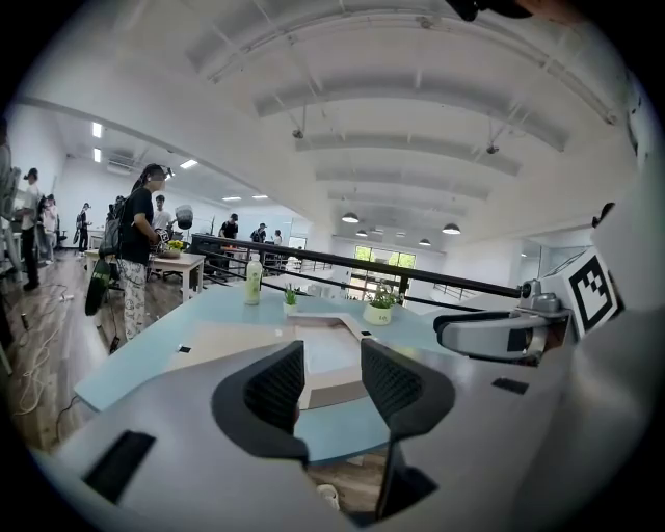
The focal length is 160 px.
What distance separates the pale paper seen at 330,351 from the camera?
Answer: 0.41 meters.
Estimate the camera's range to the spot at pixel 417,186.
Answer: 4.28 meters.
Compare the depth of the spot at pixel 365,152 and the spot at pixel 198,246. Which is farther?
Answer: The spot at pixel 365,152.
Give me the depth of the spot at pixel 372,313.
Answer: 0.67 meters.
How far from the camera would you say the spot at pixel 262,251 is?
Answer: 1.58 meters.
Is the spot at pixel 270,145 nearer than 2 meters to the camera or not?
Answer: No.
